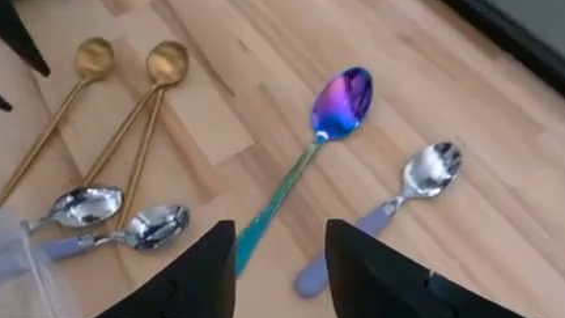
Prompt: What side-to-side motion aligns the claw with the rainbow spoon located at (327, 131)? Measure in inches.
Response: right 2.2 inches

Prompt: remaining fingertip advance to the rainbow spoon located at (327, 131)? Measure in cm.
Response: approximately 23.9 centimeters

